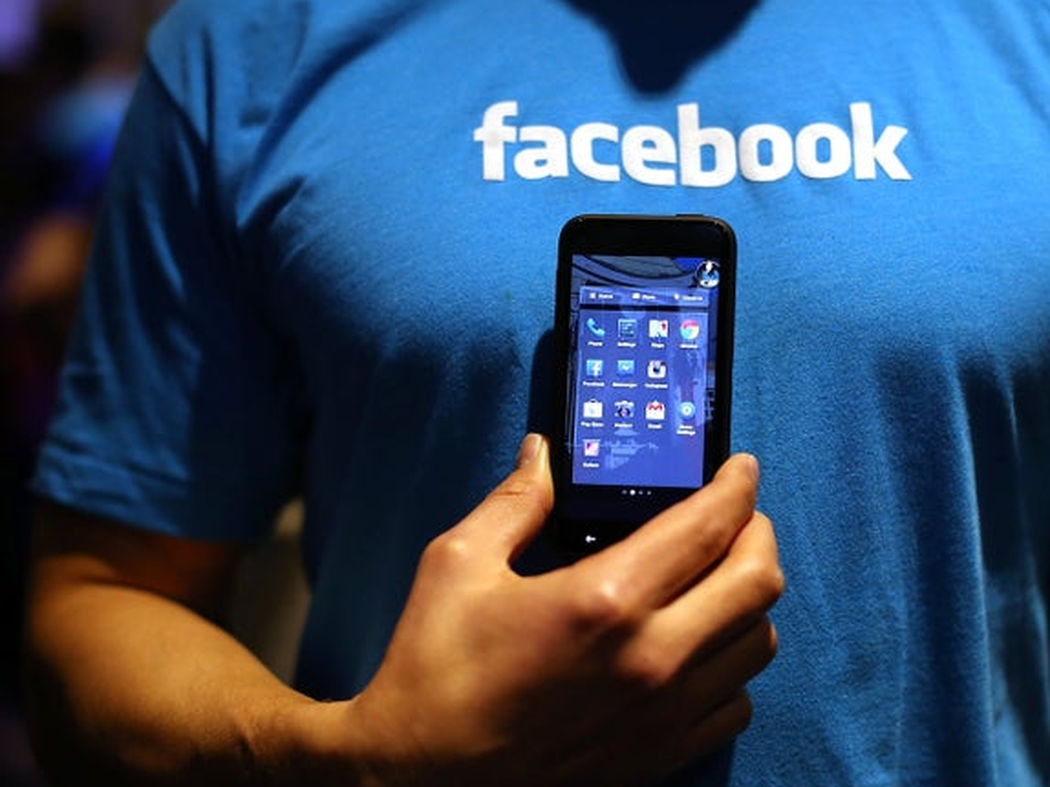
Range to the smartphone @ <639, 370>?
Options: 80.4 cm | 17.9 cm | 37.9 cm | 8.4 cm
Answer:
80.4 cm
Range to the point at <452, 606>?
Options: 71.8 cm | 41.7 cm
Answer:
71.8 cm
Range to the point at <1021, 343>?
Options: 55.8 cm | 80.8 cm
Answer:
80.8 cm
Range to the point at <681, 240>?
Options: 79.5 cm | 20.9 cm | 40.8 cm
Answer:
79.5 cm
Range to the point at <791, 365>?
Options: 80.3 cm | 49.1 cm
Answer:
80.3 cm
